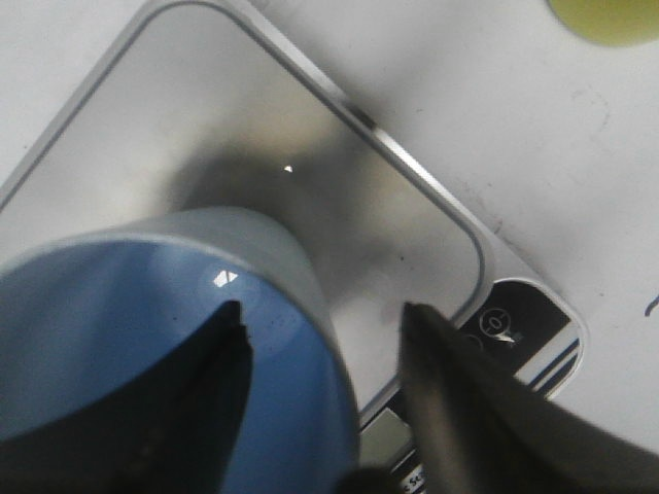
The camera depth at the spot at (x=117, y=325) is 15 centimeters.
A straight line from the spot at (x=277, y=238) to the spot at (x=436, y=110) would be 9 centimeters long.
Between the spot at (x=277, y=238) and the spot at (x=20, y=20), the one lying at greater depth is the spot at (x=20, y=20).
